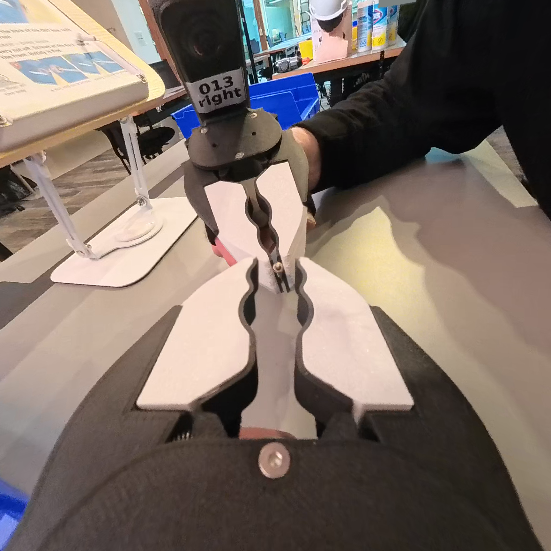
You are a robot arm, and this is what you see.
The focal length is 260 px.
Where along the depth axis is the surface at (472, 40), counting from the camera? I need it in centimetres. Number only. 26.2
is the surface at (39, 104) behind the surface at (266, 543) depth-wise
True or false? True
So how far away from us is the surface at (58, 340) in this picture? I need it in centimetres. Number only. 27.1
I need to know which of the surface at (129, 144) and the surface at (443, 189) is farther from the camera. surface at (129, 144)
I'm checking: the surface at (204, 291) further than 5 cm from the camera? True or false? True
